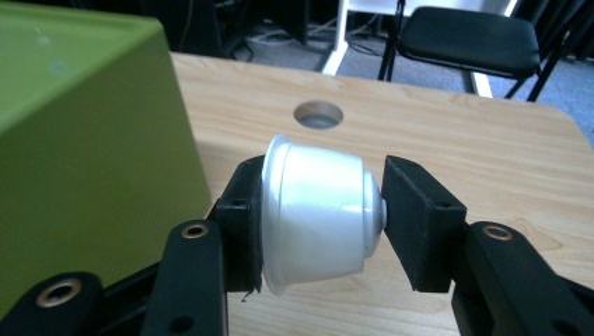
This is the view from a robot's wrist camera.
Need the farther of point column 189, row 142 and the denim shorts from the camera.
This photo doesn't show any denim shorts.
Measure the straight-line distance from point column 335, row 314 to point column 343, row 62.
1721 millimeters
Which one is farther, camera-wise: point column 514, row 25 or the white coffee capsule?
Point column 514, row 25
